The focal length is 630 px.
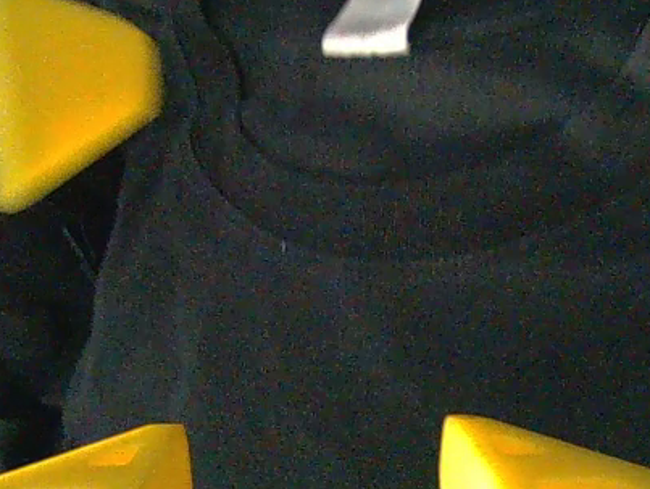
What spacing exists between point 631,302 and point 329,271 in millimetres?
74

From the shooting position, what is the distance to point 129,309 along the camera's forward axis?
212 mm

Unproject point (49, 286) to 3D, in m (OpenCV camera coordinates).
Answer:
(-0.121, 0.018, 0.274)

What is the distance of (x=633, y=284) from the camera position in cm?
13.2

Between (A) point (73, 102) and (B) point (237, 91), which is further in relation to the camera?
(B) point (237, 91)

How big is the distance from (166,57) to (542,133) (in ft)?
0.49

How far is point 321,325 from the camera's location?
17.1 centimetres

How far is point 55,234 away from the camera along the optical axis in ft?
0.90

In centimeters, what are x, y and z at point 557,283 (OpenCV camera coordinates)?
(5.1, 0.8, 13.9)

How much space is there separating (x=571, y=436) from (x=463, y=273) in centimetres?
4.2

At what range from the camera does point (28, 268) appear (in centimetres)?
27.0

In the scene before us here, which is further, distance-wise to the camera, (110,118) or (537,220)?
(537,220)

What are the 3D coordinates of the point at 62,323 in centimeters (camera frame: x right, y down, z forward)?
(-11.7, 3.5, 27.8)

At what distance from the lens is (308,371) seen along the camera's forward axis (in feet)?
0.56

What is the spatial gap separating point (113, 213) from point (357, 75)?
15.4 cm

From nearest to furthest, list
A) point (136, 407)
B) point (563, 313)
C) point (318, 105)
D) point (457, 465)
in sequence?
1. point (457, 465)
2. point (563, 313)
3. point (318, 105)
4. point (136, 407)

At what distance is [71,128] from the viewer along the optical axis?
99 mm

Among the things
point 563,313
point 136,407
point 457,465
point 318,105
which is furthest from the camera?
point 136,407

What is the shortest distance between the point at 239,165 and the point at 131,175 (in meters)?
0.05

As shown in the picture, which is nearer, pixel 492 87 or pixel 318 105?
pixel 492 87

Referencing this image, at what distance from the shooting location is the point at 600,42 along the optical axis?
5.52 inches

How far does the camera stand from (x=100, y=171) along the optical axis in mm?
278
